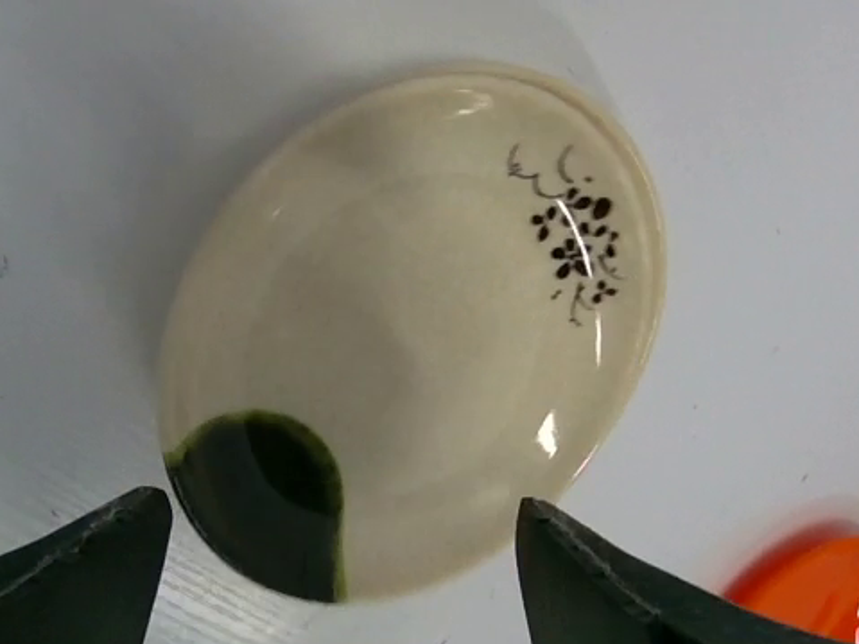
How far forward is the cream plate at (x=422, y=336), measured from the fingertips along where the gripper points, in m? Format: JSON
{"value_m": 0.071}
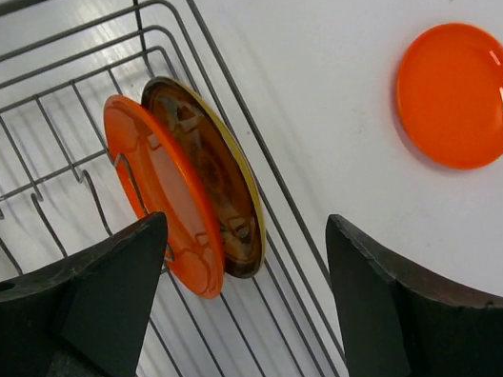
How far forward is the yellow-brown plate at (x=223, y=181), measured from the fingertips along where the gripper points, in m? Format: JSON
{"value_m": 0.048}
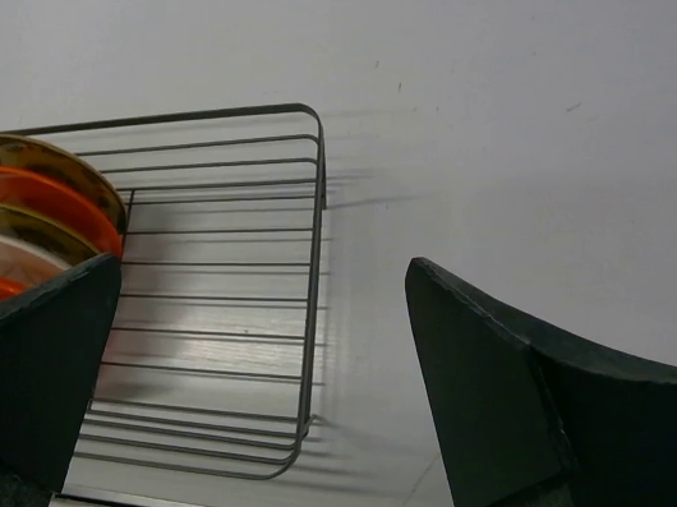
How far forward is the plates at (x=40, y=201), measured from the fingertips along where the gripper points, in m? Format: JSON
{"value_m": 0.171}
